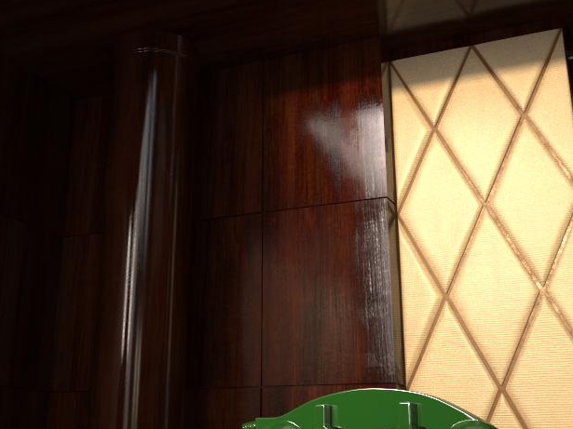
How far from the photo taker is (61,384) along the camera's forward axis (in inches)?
123

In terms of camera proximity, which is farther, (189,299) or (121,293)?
(189,299)

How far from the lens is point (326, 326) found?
9.05 ft

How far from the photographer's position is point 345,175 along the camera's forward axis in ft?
9.46

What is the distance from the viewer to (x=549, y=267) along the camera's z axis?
103 inches

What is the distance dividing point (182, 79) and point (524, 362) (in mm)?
1476

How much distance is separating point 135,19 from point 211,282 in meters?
0.97

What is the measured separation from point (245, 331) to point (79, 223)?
885 millimetres

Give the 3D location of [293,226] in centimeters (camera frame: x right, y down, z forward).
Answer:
(2, 4, 290)

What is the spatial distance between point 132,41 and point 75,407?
1.37m

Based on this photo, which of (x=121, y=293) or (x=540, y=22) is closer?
(x=121, y=293)

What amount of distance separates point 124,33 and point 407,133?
1076mm

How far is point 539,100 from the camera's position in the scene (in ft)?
9.11

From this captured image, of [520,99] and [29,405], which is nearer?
[520,99]

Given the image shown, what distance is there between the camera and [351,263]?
2782 mm

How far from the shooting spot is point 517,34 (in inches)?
114

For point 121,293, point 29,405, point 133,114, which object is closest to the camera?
point 121,293

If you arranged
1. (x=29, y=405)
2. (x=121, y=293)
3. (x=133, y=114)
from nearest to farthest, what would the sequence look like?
(x=121, y=293) < (x=133, y=114) < (x=29, y=405)

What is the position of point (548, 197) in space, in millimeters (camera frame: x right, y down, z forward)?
(830, -55, 2681)

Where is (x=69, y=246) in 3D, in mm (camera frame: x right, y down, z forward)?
(-870, 128, 3277)

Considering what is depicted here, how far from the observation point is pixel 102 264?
9.02 ft

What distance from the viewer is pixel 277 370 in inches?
110

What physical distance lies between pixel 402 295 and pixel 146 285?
843 millimetres
